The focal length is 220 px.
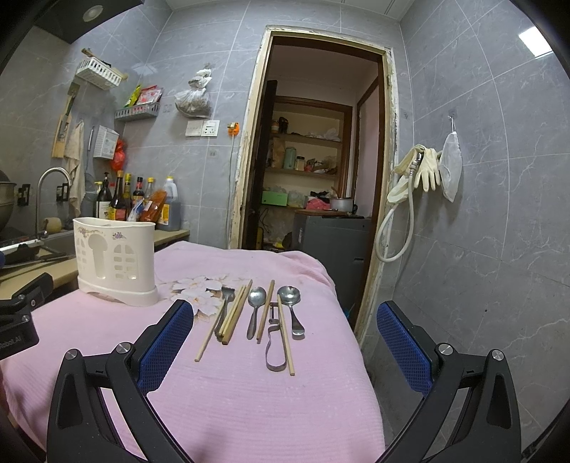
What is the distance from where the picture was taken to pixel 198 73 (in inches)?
31.60

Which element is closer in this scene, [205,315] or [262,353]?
[262,353]

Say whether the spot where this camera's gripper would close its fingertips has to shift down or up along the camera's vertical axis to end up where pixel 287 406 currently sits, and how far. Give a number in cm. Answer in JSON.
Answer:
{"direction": "down", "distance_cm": 12.2}

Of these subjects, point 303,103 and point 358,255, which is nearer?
point 358,255

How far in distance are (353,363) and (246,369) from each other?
13.1 cm

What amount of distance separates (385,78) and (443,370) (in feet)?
4.53

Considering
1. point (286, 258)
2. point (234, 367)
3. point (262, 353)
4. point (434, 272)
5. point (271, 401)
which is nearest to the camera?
point (271, 401)

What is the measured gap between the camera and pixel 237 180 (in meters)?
0.97

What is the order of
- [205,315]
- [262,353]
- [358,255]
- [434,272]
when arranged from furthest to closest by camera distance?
[358,255] > [434,272] > [205,315] > [262,353]

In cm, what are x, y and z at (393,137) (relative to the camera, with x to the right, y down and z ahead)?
(56.0, -51.0, 92.7)

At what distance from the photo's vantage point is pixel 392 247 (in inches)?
39.13

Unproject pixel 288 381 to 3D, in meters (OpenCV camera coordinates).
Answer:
(0.006, 0.152, 0.196)

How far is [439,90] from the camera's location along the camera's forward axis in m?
0.61

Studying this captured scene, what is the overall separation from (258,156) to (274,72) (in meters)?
1.03

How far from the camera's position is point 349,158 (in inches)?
81.81

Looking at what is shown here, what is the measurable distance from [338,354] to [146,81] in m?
1.53

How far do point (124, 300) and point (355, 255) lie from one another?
1336 millimetres

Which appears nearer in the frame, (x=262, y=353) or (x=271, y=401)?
(x=271, y=401)

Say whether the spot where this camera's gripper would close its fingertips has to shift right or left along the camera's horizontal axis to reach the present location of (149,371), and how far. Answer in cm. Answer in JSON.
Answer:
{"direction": "left", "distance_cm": 5.1}

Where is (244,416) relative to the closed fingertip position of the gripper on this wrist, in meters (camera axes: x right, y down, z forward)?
(-0.035, 0.121, 0.014)

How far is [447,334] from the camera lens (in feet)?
1.78

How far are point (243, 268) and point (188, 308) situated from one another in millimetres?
446

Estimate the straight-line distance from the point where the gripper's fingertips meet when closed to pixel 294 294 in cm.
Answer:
27.1

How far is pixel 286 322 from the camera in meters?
0.31

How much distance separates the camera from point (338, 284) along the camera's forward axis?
1.41m

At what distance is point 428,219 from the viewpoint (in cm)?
79.1

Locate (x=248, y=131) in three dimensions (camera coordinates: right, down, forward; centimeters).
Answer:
(-16.1, -49.7, 93.7)
